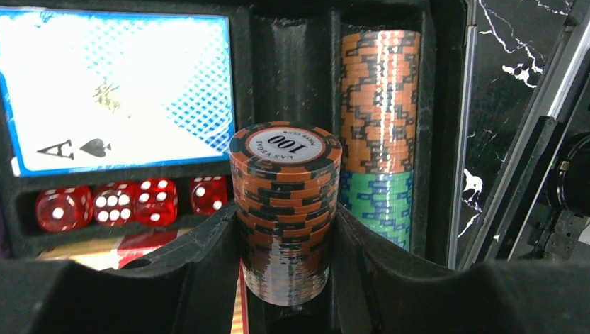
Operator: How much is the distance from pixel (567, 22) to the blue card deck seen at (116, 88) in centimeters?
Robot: 31.0 centimetres
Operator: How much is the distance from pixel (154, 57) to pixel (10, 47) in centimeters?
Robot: 5.1 centimetres
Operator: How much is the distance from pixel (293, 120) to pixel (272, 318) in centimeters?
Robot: 11.9 centimetres
